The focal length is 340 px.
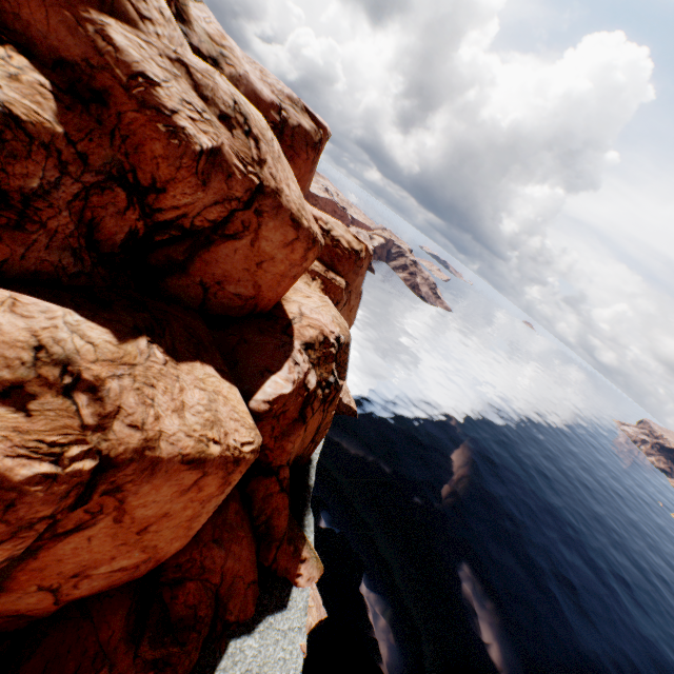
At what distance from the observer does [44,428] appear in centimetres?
1071

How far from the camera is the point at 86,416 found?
11633 mm

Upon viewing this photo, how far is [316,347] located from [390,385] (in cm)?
3918

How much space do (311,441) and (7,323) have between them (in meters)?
25.7

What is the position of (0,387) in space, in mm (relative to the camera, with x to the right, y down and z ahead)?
(-10125, 1505, 10141)

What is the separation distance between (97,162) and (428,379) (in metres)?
71.9

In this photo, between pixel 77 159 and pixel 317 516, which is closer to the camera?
pixel 77 159

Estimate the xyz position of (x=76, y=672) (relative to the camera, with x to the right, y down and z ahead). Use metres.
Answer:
(-11.46, 14.75, 14.82)

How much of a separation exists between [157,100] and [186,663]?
27.6m

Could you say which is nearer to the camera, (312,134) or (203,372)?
(203,372)

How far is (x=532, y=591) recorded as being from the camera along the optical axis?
42938 millimetres

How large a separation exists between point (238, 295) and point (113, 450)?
45.1 feet

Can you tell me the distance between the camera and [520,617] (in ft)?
126

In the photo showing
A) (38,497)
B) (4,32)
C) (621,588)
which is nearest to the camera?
(38,497)

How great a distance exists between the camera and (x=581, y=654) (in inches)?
1555

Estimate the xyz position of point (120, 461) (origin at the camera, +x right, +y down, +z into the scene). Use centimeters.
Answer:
(-795, 458, 1238)

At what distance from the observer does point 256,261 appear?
22.8 metres

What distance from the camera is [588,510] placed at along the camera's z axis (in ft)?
239

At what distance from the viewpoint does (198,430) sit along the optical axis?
50.3 feet

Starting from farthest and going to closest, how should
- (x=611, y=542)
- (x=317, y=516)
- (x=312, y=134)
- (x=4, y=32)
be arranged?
(x=611, y=542) > (x=317, y=516) > (x=312, y=134) > (x=4, y=32)

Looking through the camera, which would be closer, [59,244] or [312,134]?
[59,244]

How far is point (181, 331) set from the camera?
17266 millimetres

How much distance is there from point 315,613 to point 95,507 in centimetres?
2161
